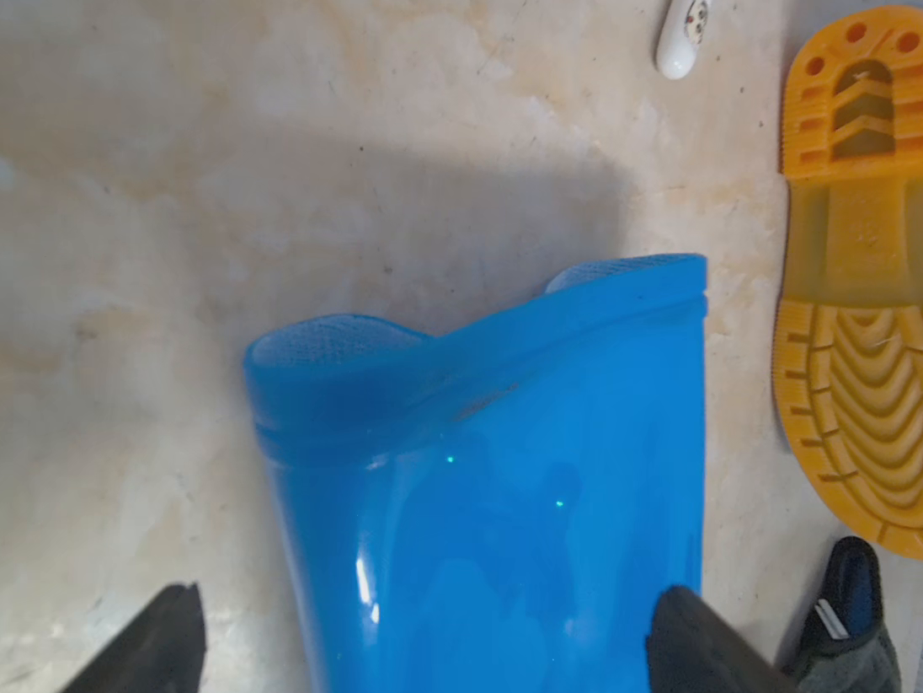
**Where does the yellow-orange sole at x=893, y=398 sit, left or right, with respect to the gripper?
1) left
2) right**
2)

**Forward gap along the gripper's axis between gripper tips and the yellow-orange sole?
1) 26.1 cm
2) 13.6 cm
3) 7.1 cm**
2)

